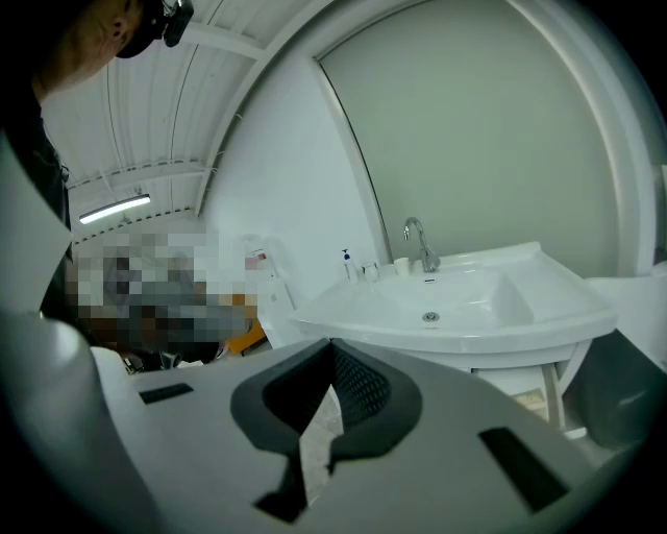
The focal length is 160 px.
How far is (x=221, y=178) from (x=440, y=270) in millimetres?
2831

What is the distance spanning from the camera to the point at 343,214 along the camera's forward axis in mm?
908

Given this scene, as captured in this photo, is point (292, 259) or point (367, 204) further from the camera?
point (292, 259)

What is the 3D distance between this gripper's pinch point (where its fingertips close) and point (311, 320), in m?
0.489

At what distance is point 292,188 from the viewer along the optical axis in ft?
3.588

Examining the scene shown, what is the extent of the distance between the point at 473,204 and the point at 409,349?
77.4 cm

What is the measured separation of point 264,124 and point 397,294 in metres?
1.724

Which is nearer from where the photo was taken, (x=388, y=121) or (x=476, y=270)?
(x=476, y=270)

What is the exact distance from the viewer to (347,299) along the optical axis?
69.9 centimetres

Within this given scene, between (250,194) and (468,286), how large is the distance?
1.897 metres

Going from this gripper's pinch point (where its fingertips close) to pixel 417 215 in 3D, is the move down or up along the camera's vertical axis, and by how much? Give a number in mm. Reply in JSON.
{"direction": "up", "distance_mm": 325}

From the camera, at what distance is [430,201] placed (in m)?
0.737

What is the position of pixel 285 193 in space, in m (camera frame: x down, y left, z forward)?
(-0.558, 0.385, 1.157)

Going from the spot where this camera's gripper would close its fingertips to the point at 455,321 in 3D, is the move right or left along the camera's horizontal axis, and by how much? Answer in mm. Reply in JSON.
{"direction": "right", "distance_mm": 453}

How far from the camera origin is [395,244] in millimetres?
927

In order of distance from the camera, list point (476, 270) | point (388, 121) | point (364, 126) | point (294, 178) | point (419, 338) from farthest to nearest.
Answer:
1. point (294, 178)
2. point (364, 126)
3. point (388, 121)
4. point (476, 270)
5. point (419, 338)

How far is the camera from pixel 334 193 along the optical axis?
90.1 cm

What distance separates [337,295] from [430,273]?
1.468 feet

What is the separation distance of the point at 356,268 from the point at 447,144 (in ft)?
2.836

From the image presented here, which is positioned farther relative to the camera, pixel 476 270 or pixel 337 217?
pixel 337 217

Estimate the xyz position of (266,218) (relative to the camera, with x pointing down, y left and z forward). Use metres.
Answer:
(-0.434, 0.643, 1.407)

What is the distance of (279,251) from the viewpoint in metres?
1.412

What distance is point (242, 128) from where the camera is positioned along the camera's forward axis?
129.2 cm

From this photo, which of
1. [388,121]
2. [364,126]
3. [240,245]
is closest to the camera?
[388,121]

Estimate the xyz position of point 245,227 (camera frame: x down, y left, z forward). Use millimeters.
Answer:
(-437, 1070, 1742)

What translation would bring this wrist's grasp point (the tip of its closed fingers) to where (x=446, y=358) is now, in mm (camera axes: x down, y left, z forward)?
(177, -282, 195)

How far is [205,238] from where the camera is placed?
3117 millimetres
